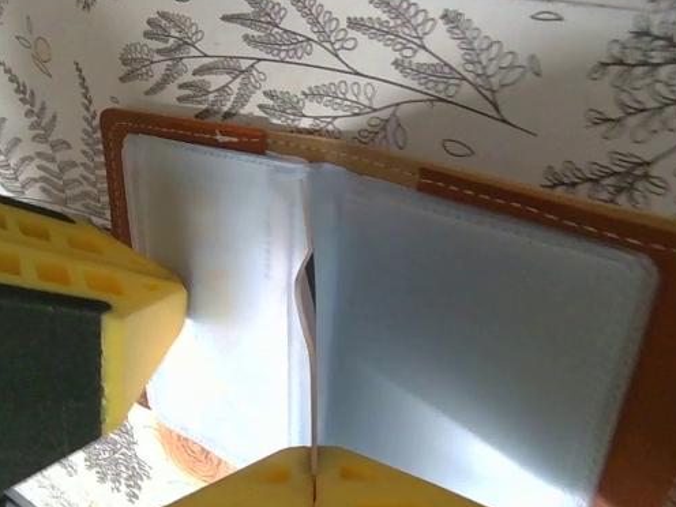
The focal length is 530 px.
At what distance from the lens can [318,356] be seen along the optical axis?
0.456ft

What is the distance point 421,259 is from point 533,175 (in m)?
0.028

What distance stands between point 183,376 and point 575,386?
0.383 feet

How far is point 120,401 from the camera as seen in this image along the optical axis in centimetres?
12.0

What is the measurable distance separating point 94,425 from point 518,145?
0.110 m

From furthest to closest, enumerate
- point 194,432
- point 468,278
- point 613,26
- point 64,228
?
point 194,432 → point 64,228 → point 468,278 → point 613,26

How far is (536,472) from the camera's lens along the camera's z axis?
0.393ft

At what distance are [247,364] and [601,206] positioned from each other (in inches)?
3.93

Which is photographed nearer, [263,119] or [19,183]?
[263,119]

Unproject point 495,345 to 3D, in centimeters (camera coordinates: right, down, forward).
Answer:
(3.3, 2.0, 11.4)

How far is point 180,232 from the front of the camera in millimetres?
146

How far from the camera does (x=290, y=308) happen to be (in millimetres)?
138

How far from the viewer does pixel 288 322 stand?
0.140 meters

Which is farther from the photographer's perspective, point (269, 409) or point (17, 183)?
point (17, 183)

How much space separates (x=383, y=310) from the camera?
12.5 cm

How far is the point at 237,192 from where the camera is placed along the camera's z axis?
0.131m

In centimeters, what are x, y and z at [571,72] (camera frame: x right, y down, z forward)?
(4.1, -3.1, 9.6)

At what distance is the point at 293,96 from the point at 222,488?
8.6 centimetres

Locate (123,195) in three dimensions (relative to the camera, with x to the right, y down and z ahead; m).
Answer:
(-0.064, -0.017, 0.156)

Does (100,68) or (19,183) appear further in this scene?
(19,183)

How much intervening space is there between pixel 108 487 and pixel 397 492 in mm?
208

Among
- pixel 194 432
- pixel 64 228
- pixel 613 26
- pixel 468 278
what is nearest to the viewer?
pixel 613 26

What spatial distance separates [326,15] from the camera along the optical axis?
0.114 metres
